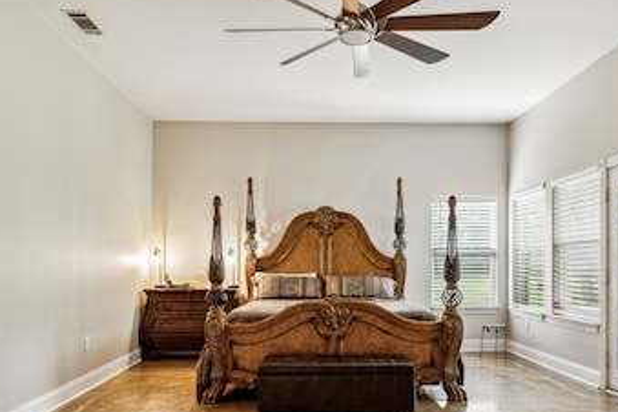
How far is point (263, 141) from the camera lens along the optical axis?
7622 mm

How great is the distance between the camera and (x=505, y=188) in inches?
301

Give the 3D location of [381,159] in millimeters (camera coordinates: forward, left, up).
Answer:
(7656, -930, 565)

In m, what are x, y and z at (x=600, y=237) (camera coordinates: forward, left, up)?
(5.23, -2.59, -0.29)

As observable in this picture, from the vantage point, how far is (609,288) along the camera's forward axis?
198 inches

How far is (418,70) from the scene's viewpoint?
5615 mm

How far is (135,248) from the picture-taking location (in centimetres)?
676

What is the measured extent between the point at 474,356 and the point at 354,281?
1787mm

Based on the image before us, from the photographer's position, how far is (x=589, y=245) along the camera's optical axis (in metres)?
5.53

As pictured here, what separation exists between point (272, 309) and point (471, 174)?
3.71 metres

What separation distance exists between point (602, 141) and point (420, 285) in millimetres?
2923

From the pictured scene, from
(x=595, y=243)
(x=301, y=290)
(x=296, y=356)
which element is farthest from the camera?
(x=301, y=290)

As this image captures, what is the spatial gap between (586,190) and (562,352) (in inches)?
64.7

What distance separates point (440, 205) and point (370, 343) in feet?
10.8

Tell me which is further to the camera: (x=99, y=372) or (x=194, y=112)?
(x=194, y=112)

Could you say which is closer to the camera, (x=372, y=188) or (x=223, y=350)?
(x=223, y=350)

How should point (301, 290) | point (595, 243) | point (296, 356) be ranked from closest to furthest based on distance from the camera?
point (296, 356), point (595, 243), point (301, 290)

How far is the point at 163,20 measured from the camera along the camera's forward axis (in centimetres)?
463

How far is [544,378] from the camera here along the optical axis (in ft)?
18.1

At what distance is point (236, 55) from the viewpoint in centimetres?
530

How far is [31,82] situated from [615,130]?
4593 mm

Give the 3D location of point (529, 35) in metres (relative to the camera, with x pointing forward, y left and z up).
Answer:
(4.82, -1.74, 1.32)

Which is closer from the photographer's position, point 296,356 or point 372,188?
point 296,356
